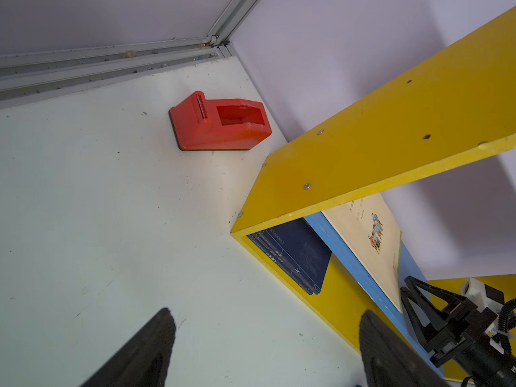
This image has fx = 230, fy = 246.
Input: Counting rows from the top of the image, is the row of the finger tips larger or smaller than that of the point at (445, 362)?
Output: The row number is smaller for the finger tips.
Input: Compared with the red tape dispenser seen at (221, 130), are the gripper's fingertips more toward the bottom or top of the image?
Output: The gripper's fingertips are closer to the bottom edge than the red tape dispenser seen at (221, 130).
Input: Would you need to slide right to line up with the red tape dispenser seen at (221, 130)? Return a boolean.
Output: False
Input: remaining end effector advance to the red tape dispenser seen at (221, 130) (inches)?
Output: 10.8 in in the pointing direction.
